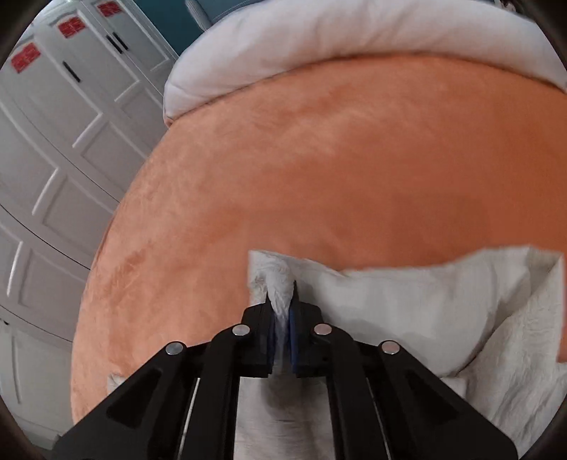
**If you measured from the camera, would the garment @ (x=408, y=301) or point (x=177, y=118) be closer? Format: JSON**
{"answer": "garment @ (x=408, y=301)"}

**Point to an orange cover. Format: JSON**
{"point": [354, 159]}

